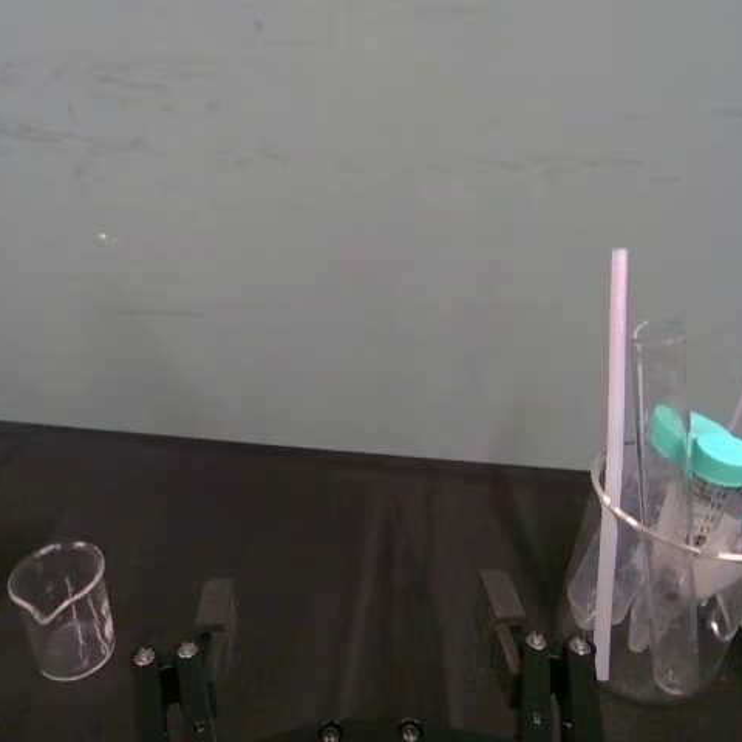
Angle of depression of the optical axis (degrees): 28 deg
